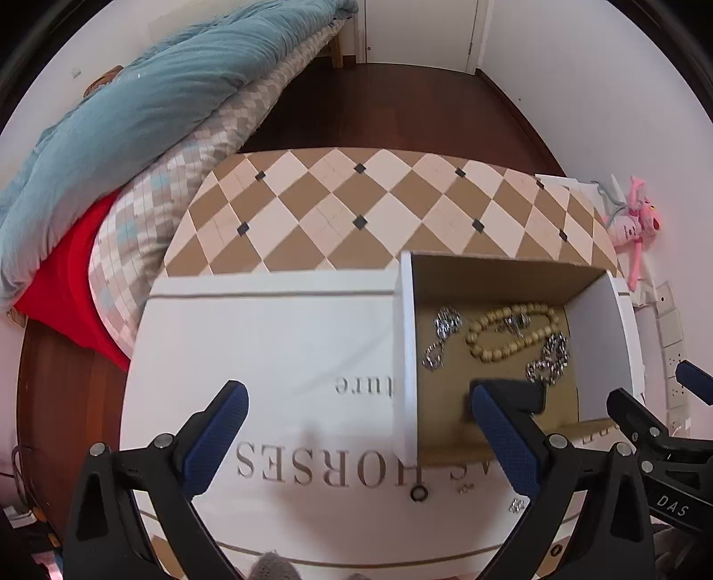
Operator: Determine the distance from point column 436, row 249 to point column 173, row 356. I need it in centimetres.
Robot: 26.2
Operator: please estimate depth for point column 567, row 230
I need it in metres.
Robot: 0.252
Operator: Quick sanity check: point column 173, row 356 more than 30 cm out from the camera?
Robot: no
